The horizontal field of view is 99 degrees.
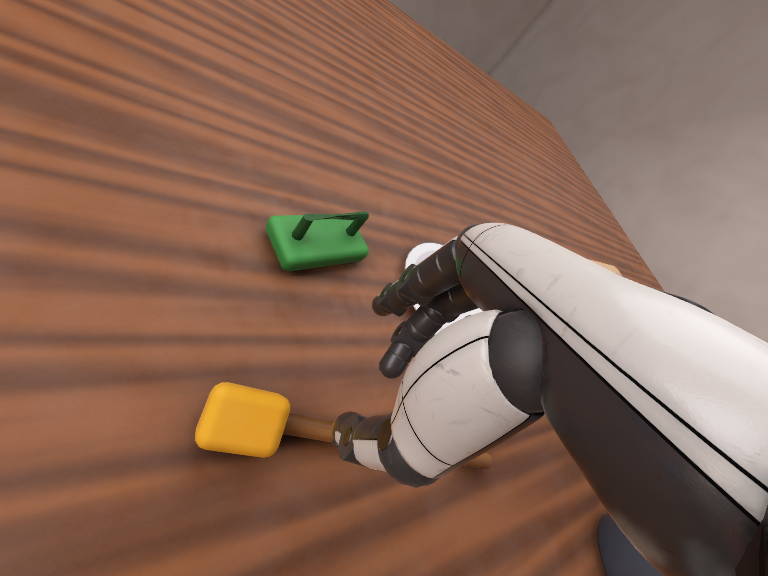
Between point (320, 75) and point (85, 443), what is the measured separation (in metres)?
0.601

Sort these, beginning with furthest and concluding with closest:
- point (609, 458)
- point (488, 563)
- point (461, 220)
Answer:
point (461, 220) > point (488, 563) > point (609, 458)

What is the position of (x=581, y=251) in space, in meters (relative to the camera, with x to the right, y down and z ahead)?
(0.557, -0.103, 0.926)

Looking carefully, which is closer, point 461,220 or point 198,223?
point 198,223

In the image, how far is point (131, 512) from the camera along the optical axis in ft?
0.639

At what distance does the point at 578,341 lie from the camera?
0.082 m

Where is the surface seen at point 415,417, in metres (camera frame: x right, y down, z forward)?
(0.011, 0.046, 0.116)

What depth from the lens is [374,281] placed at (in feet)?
1.322

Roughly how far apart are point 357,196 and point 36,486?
0.403m

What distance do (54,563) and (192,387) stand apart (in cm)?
10.4

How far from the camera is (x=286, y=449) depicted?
258mm

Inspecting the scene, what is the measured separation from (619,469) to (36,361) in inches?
11.66

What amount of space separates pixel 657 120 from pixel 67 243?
395.4cm

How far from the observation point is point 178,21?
16.94 inches

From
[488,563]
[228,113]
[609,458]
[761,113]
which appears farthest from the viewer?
[761,113]

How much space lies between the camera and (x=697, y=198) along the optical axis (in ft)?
8.585

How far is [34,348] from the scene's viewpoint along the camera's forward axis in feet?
0.673

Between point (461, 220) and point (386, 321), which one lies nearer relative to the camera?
point (386, 321)

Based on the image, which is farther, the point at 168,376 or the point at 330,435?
the point at 330,435

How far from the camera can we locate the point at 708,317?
3.01 inches

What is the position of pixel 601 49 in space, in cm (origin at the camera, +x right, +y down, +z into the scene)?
(214.7, -235.4, 324.1)

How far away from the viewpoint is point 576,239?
3.131 ft
